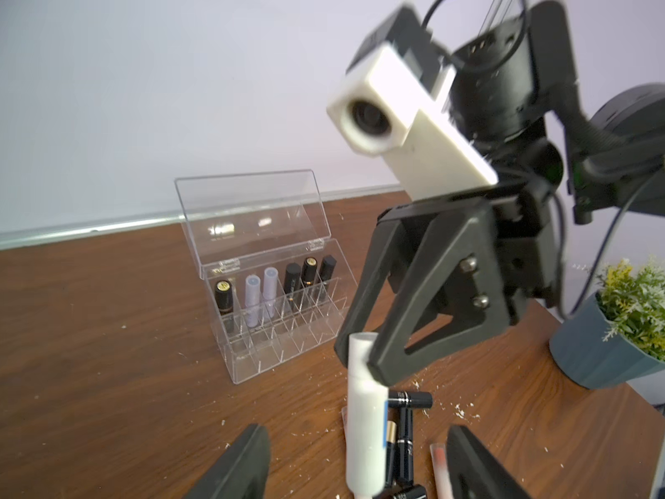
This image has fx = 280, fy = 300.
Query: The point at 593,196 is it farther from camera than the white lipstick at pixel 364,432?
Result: yes
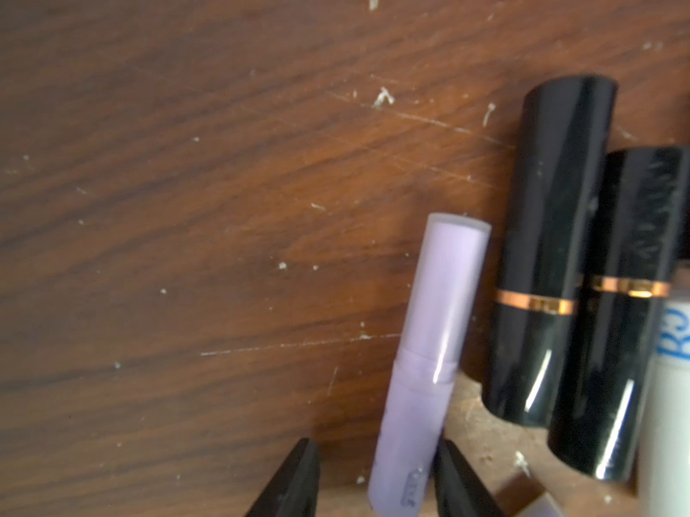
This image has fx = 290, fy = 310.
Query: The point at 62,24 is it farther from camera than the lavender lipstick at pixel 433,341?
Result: yes
